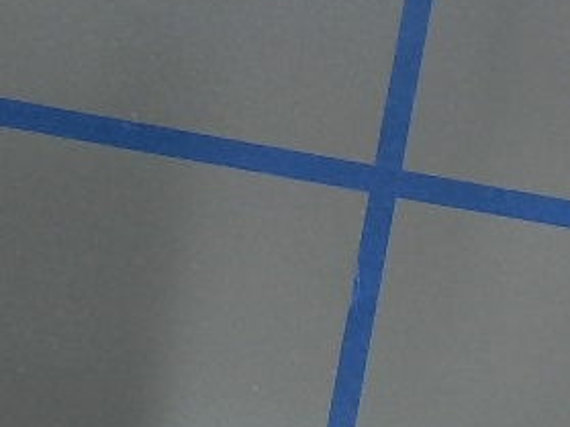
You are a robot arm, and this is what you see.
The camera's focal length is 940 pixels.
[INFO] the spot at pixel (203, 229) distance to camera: 34.4 cm
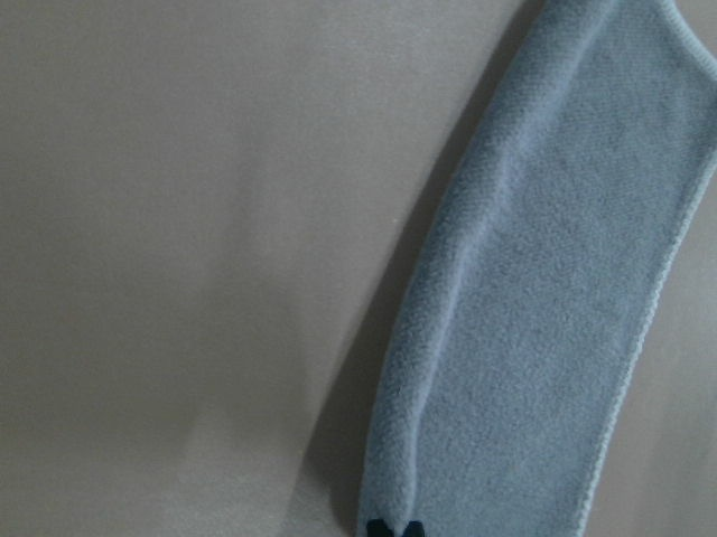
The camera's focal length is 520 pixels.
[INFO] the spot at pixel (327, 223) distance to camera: 16.6 cm
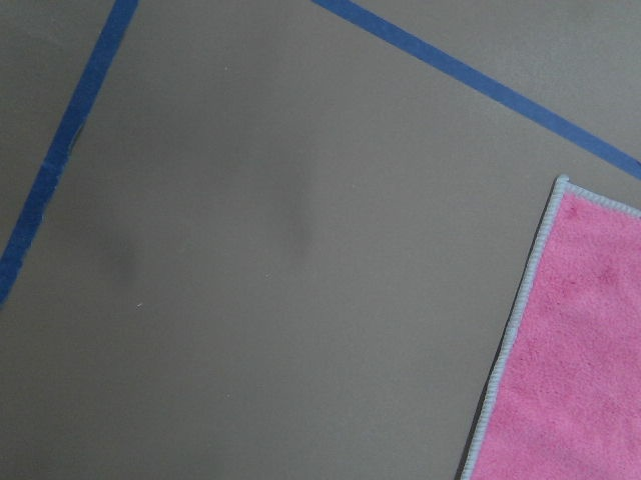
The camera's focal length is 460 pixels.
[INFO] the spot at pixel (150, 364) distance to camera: 24.4 cm
